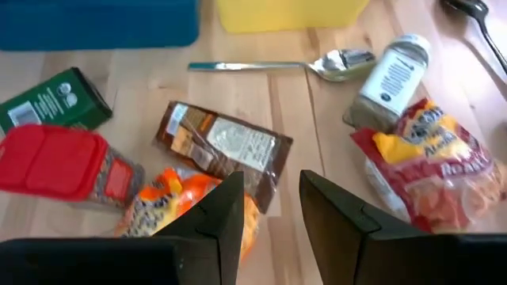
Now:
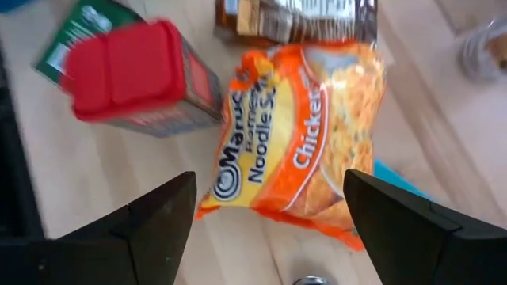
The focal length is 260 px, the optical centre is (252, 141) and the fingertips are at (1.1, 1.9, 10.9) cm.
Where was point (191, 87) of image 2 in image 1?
[99, 190]
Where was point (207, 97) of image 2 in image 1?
[119, 194]
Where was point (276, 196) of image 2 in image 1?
out of view
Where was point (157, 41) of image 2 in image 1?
[83, 150]
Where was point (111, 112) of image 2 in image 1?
[24, 190]
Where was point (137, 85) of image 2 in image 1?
[52, 179]
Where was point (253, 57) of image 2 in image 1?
[169, 175]
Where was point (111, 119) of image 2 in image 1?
[21, 193]
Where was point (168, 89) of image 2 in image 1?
[72, 191]
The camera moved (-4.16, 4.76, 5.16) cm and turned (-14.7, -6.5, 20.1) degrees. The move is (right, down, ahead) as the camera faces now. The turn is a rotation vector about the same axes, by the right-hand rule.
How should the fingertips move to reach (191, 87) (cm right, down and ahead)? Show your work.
In image 1: (99, 190)
Lens distortion: small
With the camera's turn undone = (99, 190) rotated by (14.7, 6.5, -20.1) degrees = (153, 163)
Shift in y = 163 - 87 = 76 px
Pixels from centre = 163 - 141 = 22 px
Depth = (focal length · move down - pixels from centre · move ahead) / shift = (260 · 4.76 - 22 · 5.16) / 76 = (1237.6 - 113.52) / 76 = 1124.08 / 76 = 14.8 cm
Right of the camera = (x - centre x) · depth / focal length = (191 - 252) · 14.8 / 260 = -3.5 cm
Down from the camera = (y - centre y) · depth / focal length = (87 - 141) · 14.8 / 260 = -3.1 cm
From the fingertips = (right, down, depth) - fingertips = (-3.5, -3.1, 14.8) - (1.1, 1.9, 10.9) = (-4.6, -5.0, 3.9) cm
Between the fingers? no
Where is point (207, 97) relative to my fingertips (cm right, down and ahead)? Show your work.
In image 1: (119, 194)
Lens distortion: small
With the camera's turn undone = (119, 194) rotated by (14.7, 6.5, -20.1) degrees = (171, 161)
Shift in y = 161 - 97 = 64 px
Pixels from centre = 161 - 141 = 20 px
Depth = (focal length · move down - pixels from centre · move ahead) / shift = (260 · 4.76 - 20 · 5.16) / 64 = (1237.6 - 103.2) / 64 = 1134.4 / 64 = 17.7 cm
Right of the camera = (x - centre x) · depth / focal length = (207 - 252) · 17.7 / 260 = -3.1 cm
Down from the camera = (y - centre y) · depth / focal length = (97 - 141) · 17.7 / 260 = -3.0 cm
From the fingertips = (right, down, depth) - fingertips = (-3.1, -3.0, 17.7) - (1.1, 1.9, 10.9) = (-4.2, -4.9, 6.8) cm
Between the fingers? no
